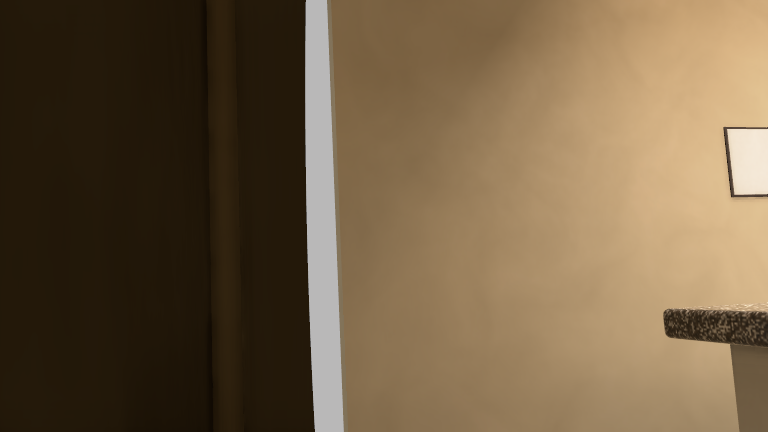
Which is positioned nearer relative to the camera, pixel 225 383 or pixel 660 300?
pixel 225 383

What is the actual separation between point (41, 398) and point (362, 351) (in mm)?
1951

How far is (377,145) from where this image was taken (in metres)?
2.33

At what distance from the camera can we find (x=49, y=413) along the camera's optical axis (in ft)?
1.08

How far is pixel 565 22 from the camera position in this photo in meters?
2.57

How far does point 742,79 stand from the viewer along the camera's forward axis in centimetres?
272.8

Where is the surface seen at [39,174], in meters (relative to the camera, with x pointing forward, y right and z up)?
(0.321, -0.175, 0.021)

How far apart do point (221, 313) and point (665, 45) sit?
209.2 centimetres

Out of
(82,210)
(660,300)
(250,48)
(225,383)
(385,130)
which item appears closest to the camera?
(250,48)

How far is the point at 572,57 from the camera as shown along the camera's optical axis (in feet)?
8.39

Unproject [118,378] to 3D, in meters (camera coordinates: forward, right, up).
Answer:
(0.515, -0.216, -0.132)

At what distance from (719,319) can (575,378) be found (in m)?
0.79

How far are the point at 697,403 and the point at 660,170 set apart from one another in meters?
0.93

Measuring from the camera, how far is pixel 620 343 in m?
2.45

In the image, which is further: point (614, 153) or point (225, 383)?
point (614, 153)

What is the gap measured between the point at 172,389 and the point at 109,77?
55.0 cm

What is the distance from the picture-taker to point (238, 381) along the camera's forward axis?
2.17m

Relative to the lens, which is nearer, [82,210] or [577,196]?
[82,210]

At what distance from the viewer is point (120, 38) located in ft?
1.83

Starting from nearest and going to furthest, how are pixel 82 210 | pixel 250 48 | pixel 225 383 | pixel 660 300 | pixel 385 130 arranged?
1. pixel 250 48
2. pixel 82 210
3. pixel 225 383
4. pixel 385 130
5. pixel 660 300

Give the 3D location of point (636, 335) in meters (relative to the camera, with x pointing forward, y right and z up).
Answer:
(2.469, 0.984, -0.466)

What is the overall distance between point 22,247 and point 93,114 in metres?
0.18

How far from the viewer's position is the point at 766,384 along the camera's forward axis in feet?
5.50
